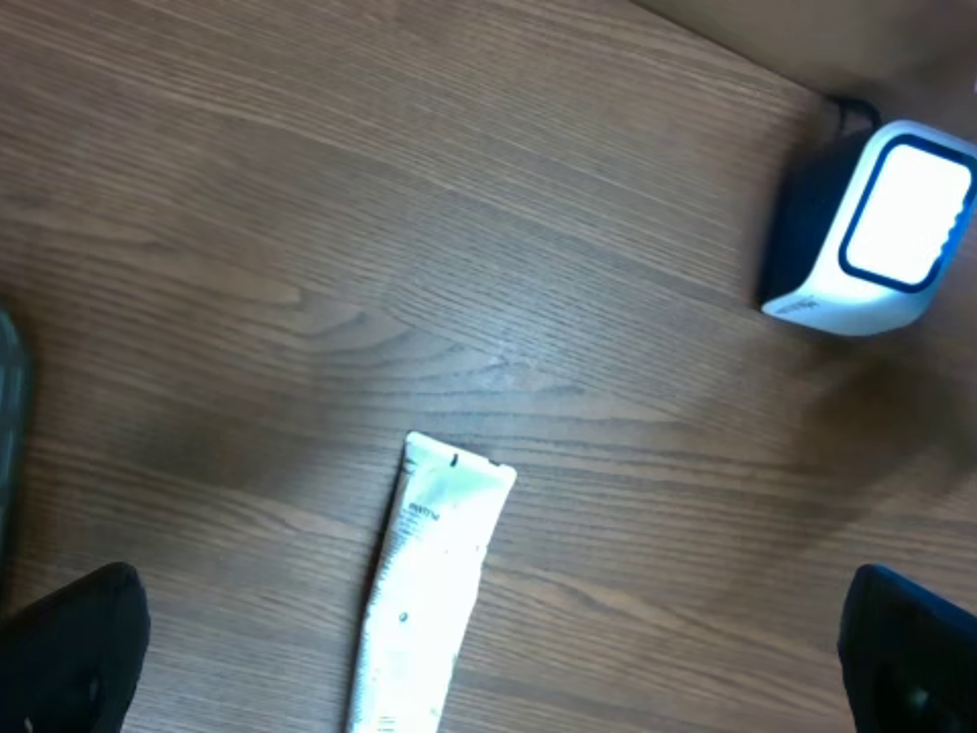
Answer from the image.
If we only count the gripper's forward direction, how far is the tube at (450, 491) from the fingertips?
Looks like 24.9 cm.
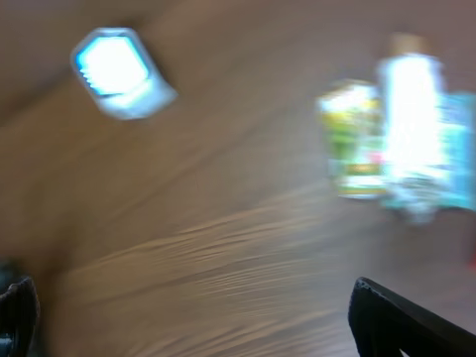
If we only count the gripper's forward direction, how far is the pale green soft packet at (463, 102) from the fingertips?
Looks like 30.1 cm.
